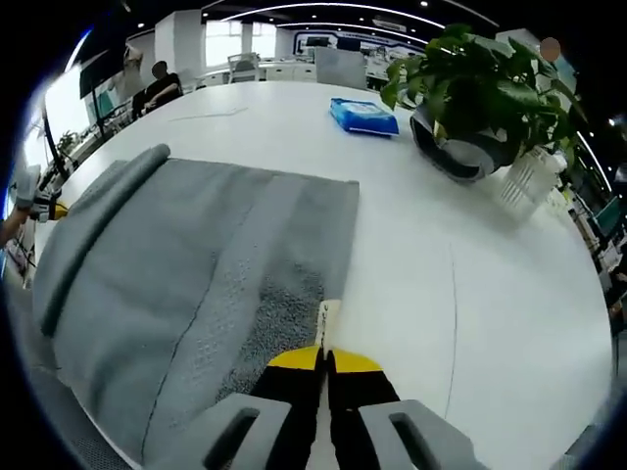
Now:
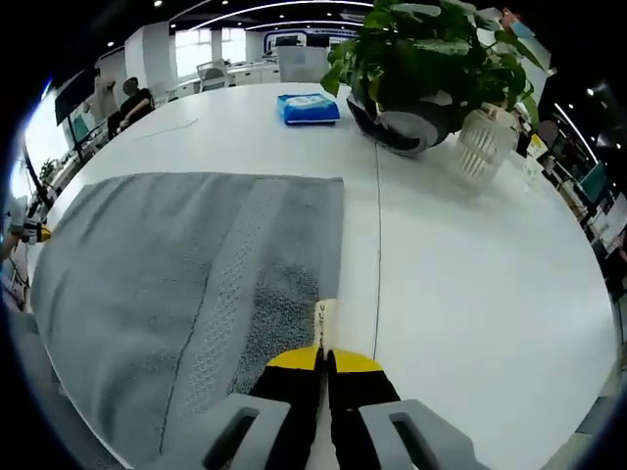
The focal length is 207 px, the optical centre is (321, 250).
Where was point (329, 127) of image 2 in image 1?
[386, 140]
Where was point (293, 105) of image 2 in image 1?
[354, 111]
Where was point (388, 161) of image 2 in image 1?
[446, 185]
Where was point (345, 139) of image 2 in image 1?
[403, 155]
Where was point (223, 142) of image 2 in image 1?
[281, 138]
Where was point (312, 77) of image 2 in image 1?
[346, 81]
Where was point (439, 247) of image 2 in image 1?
[493, 274]
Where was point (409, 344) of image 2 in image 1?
[476, 357]
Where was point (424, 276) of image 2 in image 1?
[485, 300]
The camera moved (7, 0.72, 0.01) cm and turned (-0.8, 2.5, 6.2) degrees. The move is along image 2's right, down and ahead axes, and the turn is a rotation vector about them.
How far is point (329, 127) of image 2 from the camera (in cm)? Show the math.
In image 1: (386, 140)
Lens distortion: too large to triangulate
Depth by eye: about 33.2 cm
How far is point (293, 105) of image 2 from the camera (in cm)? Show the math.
In image 1: (354, 111)
Lens distortion: too large to triangulate
Depth by eye: about 32.0 cm
